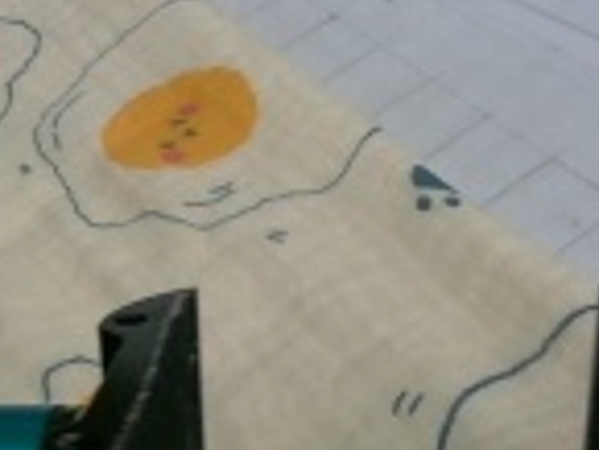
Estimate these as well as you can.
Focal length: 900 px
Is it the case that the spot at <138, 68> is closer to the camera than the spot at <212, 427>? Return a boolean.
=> False
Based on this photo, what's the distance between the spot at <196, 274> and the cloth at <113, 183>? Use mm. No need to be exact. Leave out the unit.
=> 37
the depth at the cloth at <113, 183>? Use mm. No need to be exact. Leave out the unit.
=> 204
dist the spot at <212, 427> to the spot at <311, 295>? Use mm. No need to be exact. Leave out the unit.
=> 31
